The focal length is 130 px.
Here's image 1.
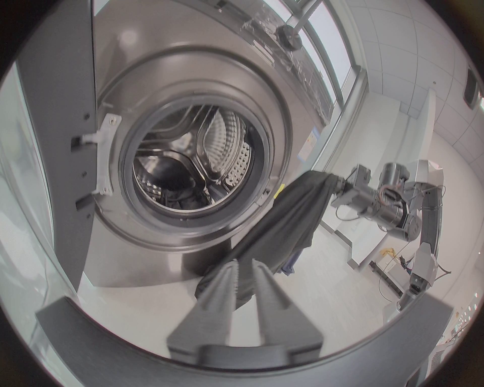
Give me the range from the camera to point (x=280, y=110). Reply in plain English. From where the picture was taken, point (x=280, y=110) is about 25.2 cm away.
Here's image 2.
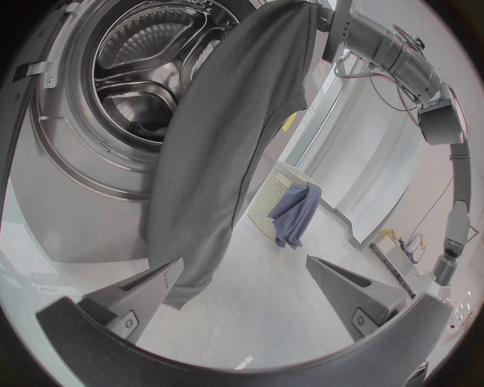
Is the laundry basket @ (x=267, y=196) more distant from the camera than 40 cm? Yes.
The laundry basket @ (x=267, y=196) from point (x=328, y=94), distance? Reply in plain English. The real-world distance between the laundry basket @ (x=267, y=196) and point (x=328, y=94) is approximately 197.8 cm.
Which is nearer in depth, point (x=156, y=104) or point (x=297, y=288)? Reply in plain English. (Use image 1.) Weighing point (x=156, y=104) against point (x=297, y=288) for camera distance, the nearer is point (x=156, y=104).
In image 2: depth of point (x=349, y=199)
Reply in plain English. The camera's distance to point (x=349, y=199) comes out to 187.1 cm.
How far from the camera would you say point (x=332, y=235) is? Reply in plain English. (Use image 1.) The camera sees point (x=332, y=235) at a depth of 204.2 cm.
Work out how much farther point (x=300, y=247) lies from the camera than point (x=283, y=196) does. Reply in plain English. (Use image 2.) The front-to-back separation from point (x=283, y=196) back to point (x=300, y=247) is 19.4 cm.
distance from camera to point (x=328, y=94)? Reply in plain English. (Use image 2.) The camera is separated from point (x=328, y=94) by 138.5 cm.
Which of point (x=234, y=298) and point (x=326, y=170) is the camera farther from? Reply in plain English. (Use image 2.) When point (x=234, y=298) and point (x=326, y=170) are compared by camera distance, the farther is point (x=326, y=170).
